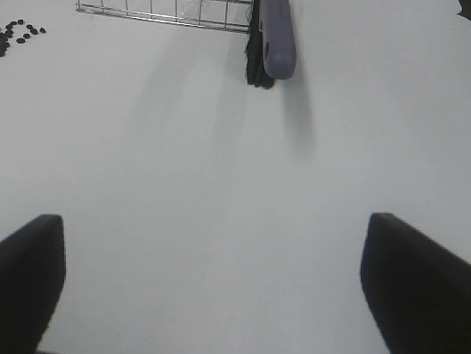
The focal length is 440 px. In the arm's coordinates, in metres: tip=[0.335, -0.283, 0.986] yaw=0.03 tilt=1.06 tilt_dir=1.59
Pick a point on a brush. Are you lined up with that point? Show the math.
Brush: at (272, 16)
Going straight down, the gripper lands: below the image
Offset right in the image ≈ 0.066 m
Offset up in the image ≈ 0.305 m
Image right, in the arm's axes = (cos(yaw), sin(yaw)) = (cos(0.03), sin(0.03)) = (1.000, 0.030)
Image up, in the arm's axes = (-sin(yaw), cos(yaw)) = (-0.030, 1.000)
Move = offset right · image right + offset up · image up = 0.066 · (1.000, 0.030) + 0.305 · (-0.030, 1.000) = (0.057, 0.307) m
Goal = tip + move = (0.335, -0.283) + (0.057, 0.307) = (0.392, 0.024) m
Distance to move = √(0.057² + 0.307²) = 0.312 m
Lined up (within 0.02 m)? 0.312 ≥ 0.02, so no
